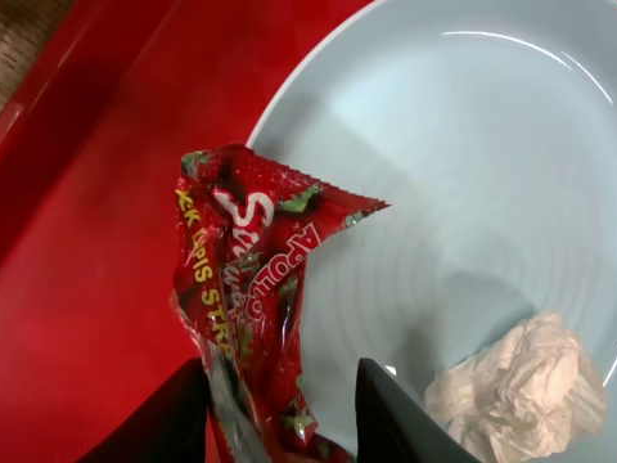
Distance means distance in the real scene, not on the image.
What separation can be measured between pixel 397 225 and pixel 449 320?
41 mm

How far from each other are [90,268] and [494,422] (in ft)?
0.435

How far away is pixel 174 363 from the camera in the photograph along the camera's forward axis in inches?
5.01

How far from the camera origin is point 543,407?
0.127 m

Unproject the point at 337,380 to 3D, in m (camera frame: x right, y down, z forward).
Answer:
(0.010, 0.050, 0.141)

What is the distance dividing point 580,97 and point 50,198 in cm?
17.8

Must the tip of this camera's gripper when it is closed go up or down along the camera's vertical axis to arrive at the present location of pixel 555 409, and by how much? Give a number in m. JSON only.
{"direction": "down", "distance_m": 0.019}

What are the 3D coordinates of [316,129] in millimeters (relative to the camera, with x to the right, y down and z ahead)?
(2, -31, 129)

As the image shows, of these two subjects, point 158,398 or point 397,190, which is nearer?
point 158,398

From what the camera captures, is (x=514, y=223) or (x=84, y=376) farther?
(x=514, y=223)

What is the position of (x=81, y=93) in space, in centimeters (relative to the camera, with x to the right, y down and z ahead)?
(-5.9, -3.6, 10.5)

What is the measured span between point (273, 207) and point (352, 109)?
0.190 feet

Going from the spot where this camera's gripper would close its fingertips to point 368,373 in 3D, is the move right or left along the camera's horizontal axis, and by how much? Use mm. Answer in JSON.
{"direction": "right", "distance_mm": 18}

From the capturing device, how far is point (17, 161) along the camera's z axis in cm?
9.9

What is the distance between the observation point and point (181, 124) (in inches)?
4.70

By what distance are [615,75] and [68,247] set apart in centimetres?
18.6

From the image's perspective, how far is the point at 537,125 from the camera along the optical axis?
6.01 inches

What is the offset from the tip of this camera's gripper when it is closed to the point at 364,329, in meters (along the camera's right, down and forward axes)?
(0.025, -0.001, 0.047)

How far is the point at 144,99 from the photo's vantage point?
11.6cm

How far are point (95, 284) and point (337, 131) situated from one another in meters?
0.086

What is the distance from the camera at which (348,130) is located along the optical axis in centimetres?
13.2

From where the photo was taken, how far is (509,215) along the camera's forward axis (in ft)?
0.507

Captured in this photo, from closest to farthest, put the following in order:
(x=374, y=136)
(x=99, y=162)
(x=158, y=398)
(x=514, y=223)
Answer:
(x=158, y=398) < (x=99, y=162) < (x=374, y=136) < (x=514, y=223)

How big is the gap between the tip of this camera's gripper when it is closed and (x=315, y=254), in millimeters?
48

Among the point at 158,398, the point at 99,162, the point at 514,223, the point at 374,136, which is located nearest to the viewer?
the point at 158,398

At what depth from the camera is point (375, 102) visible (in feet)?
0.440
